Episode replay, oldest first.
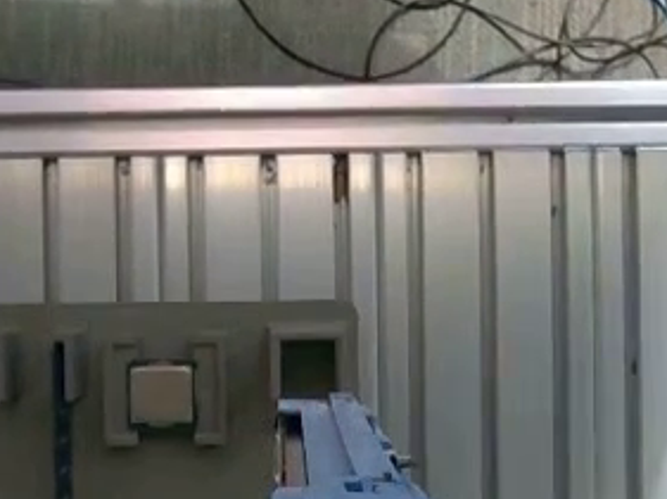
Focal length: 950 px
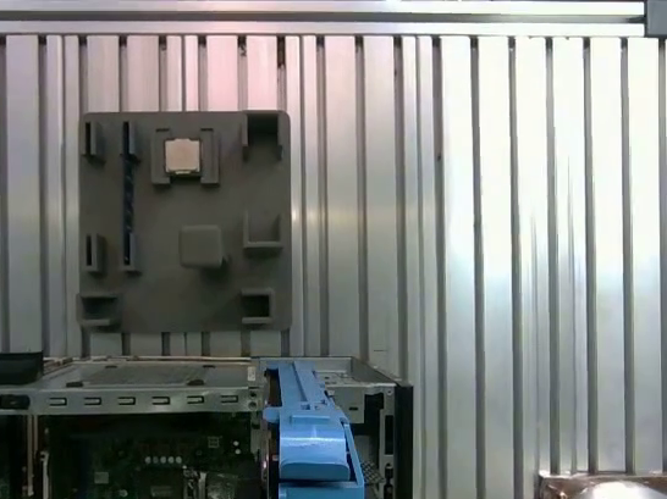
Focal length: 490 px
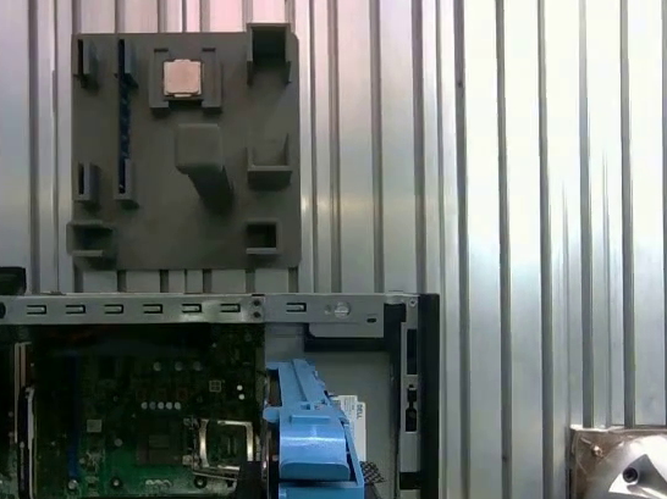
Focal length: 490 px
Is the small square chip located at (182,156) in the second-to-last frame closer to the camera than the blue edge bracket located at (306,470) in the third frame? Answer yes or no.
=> No
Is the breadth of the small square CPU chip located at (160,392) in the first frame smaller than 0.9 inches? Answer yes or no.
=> No
